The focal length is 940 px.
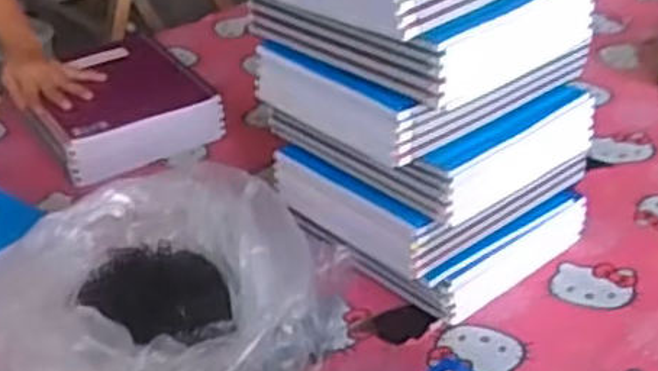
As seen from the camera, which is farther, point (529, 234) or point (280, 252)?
point (529, 234)

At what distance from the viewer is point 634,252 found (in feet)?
3.264

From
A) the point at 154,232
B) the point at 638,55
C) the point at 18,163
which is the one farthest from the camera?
the point at 638,55

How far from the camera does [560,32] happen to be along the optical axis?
0.881 metres

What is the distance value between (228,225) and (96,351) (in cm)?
19.5

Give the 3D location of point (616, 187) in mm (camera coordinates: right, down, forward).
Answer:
(336, 3, 1106)

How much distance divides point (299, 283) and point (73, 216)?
246 millimetres

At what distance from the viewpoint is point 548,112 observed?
2.993ft

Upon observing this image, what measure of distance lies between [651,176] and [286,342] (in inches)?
20.88

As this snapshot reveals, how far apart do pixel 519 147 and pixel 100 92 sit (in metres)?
0.626

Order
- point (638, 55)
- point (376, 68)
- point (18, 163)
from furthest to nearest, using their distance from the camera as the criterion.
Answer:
1. point (638, 55)
2. point (18, 163)
3. point (376, 68)

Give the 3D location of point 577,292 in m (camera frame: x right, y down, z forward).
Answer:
(0.251, 0.108, 0.951)

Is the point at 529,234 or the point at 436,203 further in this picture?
the point at 529,234

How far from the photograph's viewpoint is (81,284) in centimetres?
87.6

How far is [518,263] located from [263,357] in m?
0.294

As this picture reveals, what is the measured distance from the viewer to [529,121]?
906 mm

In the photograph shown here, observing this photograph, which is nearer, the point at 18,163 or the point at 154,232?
the point at 154,232

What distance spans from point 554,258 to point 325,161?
264 millimetres

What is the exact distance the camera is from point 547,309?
932 mm

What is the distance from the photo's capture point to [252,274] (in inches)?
32.41

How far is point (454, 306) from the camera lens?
903 mm

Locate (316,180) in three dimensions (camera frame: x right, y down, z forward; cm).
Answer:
(-1.3, -0.5, 97.5)

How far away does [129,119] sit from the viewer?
121.2 cm
